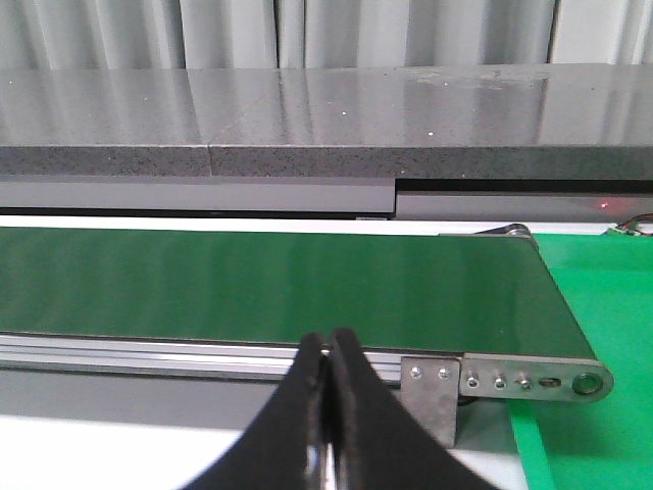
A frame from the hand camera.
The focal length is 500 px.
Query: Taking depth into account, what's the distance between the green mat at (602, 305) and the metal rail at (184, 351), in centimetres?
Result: 35.4 cm
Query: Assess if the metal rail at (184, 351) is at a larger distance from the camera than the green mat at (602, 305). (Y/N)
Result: N
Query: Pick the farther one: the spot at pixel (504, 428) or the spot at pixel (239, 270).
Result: the spot at pixel (239, 270)
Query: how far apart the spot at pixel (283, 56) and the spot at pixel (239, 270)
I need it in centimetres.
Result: 87.4 cm
